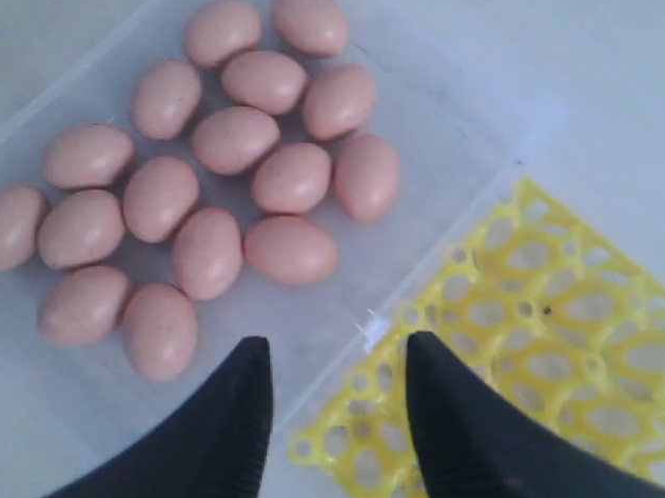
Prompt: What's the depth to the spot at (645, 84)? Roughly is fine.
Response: 40 centimetres

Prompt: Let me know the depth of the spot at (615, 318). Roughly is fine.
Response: 33 centimetres

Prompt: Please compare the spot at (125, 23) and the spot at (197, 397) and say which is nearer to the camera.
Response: The spot at (197, 397)

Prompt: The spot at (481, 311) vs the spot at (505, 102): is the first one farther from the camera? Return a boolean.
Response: False

